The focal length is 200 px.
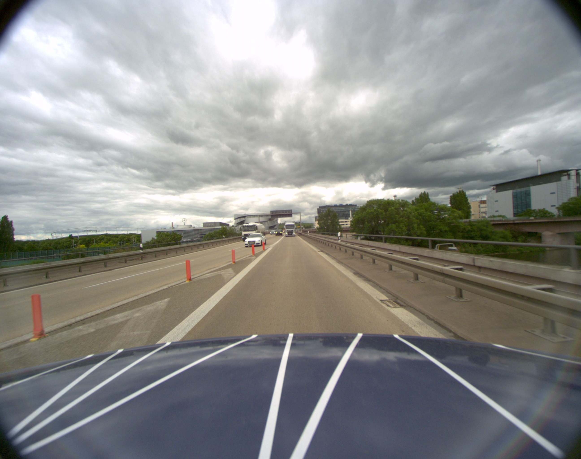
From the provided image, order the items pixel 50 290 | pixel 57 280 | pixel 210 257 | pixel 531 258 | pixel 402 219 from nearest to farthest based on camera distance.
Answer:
1. pixel 531 258
2. pixel 50 290
3. pixel 57 280
4. pixel 210 257
5. pixel 402 219

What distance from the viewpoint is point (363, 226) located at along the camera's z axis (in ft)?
250

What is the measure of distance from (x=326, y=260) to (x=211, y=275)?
5667mm

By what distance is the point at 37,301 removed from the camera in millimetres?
6445

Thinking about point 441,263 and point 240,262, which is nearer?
point 441,263

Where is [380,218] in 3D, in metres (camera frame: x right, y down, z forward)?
(33.17, -5.07, 75.86)

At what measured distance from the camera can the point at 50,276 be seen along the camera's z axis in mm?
10549

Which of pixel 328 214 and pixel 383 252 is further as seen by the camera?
pixel 328 214

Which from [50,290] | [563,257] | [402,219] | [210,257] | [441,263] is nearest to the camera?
[563,257]

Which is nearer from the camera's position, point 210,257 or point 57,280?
point 57,280

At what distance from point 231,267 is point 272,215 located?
66.3 m

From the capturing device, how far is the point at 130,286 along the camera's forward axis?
23.6 feet

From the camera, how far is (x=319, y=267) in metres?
9.03

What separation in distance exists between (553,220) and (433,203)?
4651 centimetres

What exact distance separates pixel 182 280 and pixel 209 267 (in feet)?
8.79

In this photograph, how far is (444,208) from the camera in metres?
74.6

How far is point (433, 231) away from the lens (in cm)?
7508

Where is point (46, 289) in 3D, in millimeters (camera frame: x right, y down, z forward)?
(-10302, 2394, 8554)

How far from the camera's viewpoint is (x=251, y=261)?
36.6 ft

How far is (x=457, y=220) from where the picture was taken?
72.9m

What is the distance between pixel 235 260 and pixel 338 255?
6.06 m

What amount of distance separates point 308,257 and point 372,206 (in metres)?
68.3

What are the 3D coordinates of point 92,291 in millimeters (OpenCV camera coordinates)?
(-6903, 2068, 7054)
